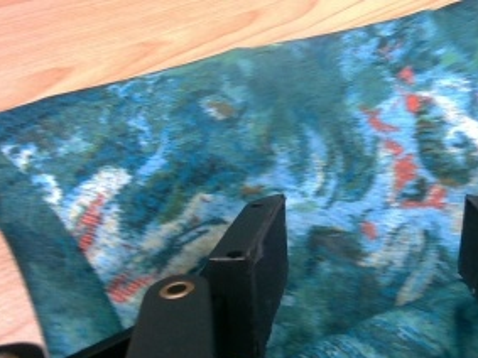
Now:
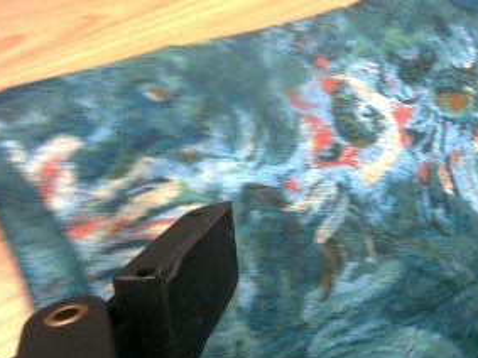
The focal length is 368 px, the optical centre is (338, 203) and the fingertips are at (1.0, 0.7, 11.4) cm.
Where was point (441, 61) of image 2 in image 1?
out of view
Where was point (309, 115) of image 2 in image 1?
[390, 140]
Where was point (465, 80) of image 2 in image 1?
out of view
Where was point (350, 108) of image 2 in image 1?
[437, 135]
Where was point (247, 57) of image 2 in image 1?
[322, 66]
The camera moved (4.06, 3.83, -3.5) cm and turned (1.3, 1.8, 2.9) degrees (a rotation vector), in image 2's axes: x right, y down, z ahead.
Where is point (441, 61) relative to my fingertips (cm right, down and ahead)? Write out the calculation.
In image 1: out of view, so can't triangulate
Depth ~ 20.4 cm
Right of the camera = (x - centre x) * depth / focal length = (441 - 338) * 20.4 / 368 = 5.7 cm
Down from the camera = (y - centre y) * depth / focal length = (61 - 203) * 20.4 / 368 = -7.9 cm
Offset = (right, down, depth) - fingertips = (5.7, -7.9, 20.4) - (1.0, 0.7, 11.4) = (4.7, -8.6, 9.0) cm
If I closed now, would that point be between the fingertips? no
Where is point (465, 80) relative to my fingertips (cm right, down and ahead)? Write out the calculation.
In image 1: out of view, so can't triangulate
Depth ~ 19.8 cm
Right of the camera = (x - centre x) * depth / focal length = (465 - 338) * 19.8 / 368 = 6.8 cm
Down from the camera = (y - centre y) * depth / focal length = (80 - 203) * 19.8 / 368 = -6.6 cm
Offset = (right, down, depth) - fingertips = (6.8, -6.6, 19.8) - (1.0, 0.7, 11.4) = (5.8, -7.3, 8.4) cm
If I closed now, would that point be between the fingertips? no
